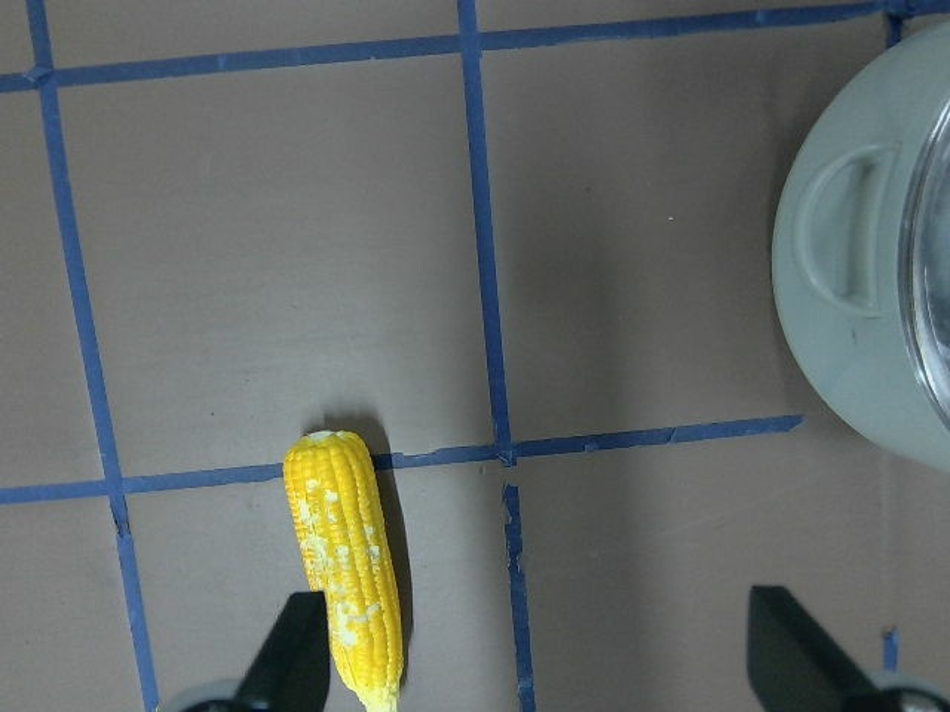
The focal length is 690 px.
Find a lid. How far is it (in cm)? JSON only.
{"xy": [925, 270], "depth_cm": 28.1}
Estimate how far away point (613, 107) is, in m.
0.392
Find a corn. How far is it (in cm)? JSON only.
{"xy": [328, 467], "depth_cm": 37.1}
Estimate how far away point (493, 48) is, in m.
0.386
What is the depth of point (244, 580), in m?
0.428
